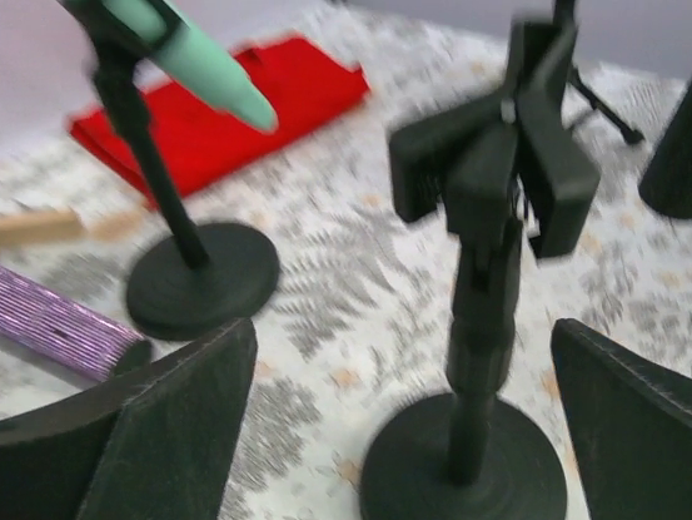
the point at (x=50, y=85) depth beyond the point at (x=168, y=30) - 12.3 inches
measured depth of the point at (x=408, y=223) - 5.6 inches
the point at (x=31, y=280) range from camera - 15.6 inches
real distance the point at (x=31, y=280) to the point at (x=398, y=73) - 17.3 inches
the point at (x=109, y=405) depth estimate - 3.5 inches
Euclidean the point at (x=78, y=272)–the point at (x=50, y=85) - 10.9 inches
